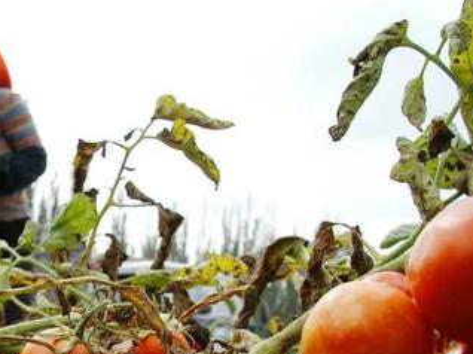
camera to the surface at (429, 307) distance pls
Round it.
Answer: 64cm.
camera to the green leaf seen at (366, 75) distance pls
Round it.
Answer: 78cm.
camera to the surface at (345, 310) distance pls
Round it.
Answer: 65cm.
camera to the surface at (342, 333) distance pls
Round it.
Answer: 65cm.
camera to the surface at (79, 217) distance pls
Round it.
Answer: 116cm.
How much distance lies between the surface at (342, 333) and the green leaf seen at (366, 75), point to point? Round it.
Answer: 19cm.
